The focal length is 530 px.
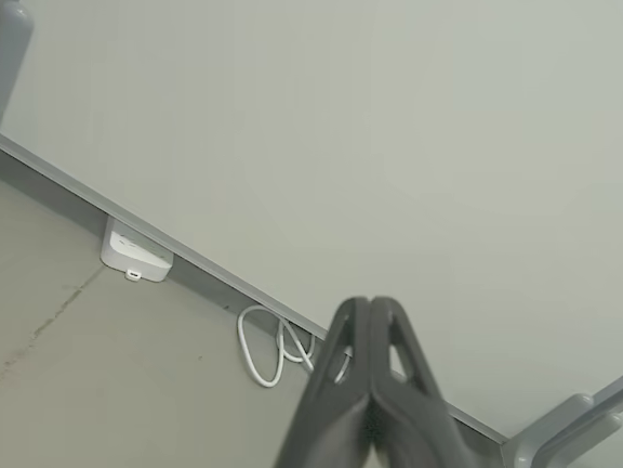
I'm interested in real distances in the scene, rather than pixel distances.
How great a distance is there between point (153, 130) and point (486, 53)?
415mm

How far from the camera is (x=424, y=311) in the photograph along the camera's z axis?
774 mm

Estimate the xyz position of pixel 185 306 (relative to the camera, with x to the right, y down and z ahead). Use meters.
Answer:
(-0.184, 0.107, 0.809)

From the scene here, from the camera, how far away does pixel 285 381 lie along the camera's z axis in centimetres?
80.6

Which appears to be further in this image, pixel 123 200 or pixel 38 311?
pixel 123 200

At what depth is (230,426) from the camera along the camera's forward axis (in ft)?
2.292

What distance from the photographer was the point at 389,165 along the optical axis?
672mm

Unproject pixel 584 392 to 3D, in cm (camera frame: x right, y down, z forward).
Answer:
(45.3, 26.2, 80.7)

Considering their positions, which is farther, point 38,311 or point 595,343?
point 595,343

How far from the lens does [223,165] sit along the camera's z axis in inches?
27.98

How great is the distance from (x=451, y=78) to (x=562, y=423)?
61.7 cm

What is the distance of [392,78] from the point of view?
62.0cm

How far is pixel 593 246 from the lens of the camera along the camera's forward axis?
0.679 meters

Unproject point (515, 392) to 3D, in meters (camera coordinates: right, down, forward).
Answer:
(0.340, 0.264, 0.829)

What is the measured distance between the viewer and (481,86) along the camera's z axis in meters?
0.607

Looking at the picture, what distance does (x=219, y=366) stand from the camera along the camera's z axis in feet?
2.493

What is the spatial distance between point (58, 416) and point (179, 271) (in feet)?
1.004

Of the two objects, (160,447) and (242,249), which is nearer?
(160,447)

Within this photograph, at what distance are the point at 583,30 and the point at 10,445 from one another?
0.739 metres

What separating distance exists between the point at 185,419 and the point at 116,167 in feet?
1.115

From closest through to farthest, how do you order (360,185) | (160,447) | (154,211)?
(160,447) < (360,185) < (154,211)

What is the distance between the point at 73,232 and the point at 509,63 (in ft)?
2.053

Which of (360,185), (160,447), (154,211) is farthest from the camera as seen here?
(154,211)
